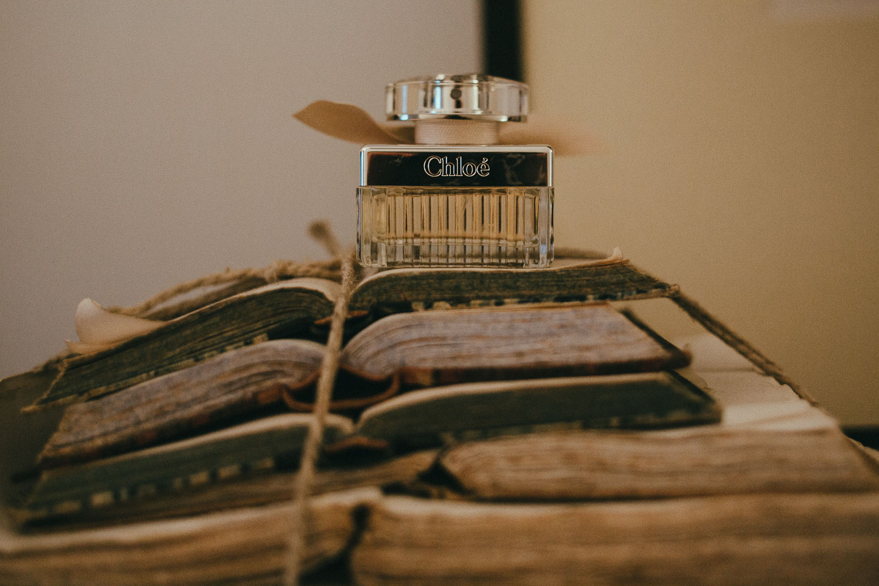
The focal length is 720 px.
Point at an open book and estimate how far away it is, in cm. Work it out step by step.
Location: (383, 371)
Opposite edges: (61, 419), (678, 350)
Apparent size = sqrt((678 - 61)^2 + (419 - 350)^2) = 621 px
True size: about 17.3 cm
Depth = focal length * true size / apparent size = 720 * 17.3 / 621 = 20.1 cm
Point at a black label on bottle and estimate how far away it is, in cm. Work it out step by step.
Location: (456, 168)
Opposite edges: (365, 170), (548, 170)
Apparent size = 548 - 365 = 183 px
True size: about 6.3 cm
Depth = focal length * true size / apparent size = 720 * 6.3 / 183 = 24.8 cm
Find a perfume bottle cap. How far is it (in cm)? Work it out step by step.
Location: (458, 98)
Opposite edges: (388, 98), (527, 98)
Apparent size = 527 - 388 = 139 px
True size: about 4.9 cm
Depth = focal length * true size / apparent size = 720 * 4.9 / 139 = 25.4 cm
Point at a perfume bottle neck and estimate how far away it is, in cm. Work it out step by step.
Location: (455, 132)
Opposite edges: (415, 131), (497, 132)
Apparent size = sqrt((497 - 415)^2 + (132 - 131)^2) = 82 px
True size: about 3.0 cm
Depth = focal length * true size / apparent size = 720 * 3.0 / 82 = 26.3 cm
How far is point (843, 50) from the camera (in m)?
0.321
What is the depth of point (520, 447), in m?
0.180
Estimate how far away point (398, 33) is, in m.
0.339
